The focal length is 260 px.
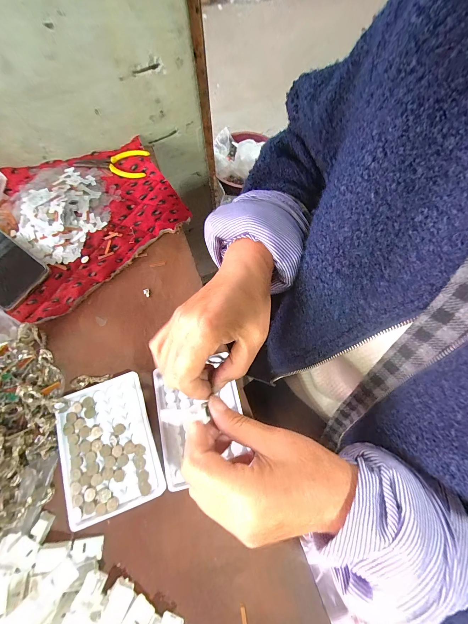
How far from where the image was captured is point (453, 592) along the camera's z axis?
171 millimetres

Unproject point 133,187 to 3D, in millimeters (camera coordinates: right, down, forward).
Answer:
(-163, -204, 422)

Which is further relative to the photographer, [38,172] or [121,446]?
[38,172]

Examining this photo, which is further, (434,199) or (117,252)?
(117,252)

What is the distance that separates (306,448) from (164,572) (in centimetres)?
20.8

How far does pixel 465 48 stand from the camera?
14.4cm

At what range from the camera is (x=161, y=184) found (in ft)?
1.375

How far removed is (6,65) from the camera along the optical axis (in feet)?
1.095

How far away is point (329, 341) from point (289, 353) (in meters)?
0.050

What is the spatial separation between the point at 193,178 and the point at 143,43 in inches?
9.27

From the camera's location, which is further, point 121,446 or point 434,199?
point 121,446

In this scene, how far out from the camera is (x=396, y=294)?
0.206 m

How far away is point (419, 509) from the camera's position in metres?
0.178

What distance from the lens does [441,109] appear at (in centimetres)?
15.6

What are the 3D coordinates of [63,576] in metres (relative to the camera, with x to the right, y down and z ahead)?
(-0.159, 0.247, 0.241)

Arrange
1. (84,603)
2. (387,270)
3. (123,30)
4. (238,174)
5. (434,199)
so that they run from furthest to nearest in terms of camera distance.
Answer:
(238,174) → (123,30) → (84,603) → (387,270) → (434,199)

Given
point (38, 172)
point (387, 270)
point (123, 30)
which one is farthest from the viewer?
point (38, 172)

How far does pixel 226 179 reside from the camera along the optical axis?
1.375 m

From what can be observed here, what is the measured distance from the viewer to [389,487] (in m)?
0.184

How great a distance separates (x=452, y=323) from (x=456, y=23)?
0.573 feet

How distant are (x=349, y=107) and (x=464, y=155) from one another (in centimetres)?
13.7

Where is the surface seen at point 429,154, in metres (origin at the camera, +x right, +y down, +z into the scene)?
(0.125, -0.101, 0.165)

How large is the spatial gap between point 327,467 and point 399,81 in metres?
0.260
